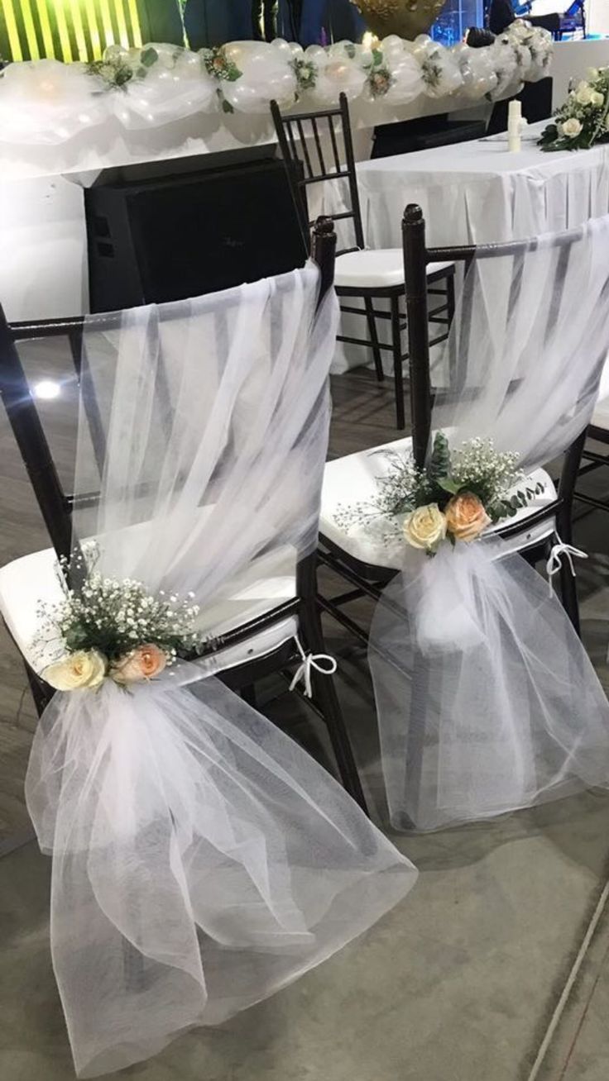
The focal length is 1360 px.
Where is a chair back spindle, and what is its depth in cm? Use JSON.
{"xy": [418, 330], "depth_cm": 200.0}
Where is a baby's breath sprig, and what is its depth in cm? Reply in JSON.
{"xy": [444, 492], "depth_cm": 208.3}
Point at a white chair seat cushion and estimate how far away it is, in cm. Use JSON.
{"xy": [373, 533], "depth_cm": 217.9}
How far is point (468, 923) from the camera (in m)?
2.070
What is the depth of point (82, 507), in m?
1.858
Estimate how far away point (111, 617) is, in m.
1.878
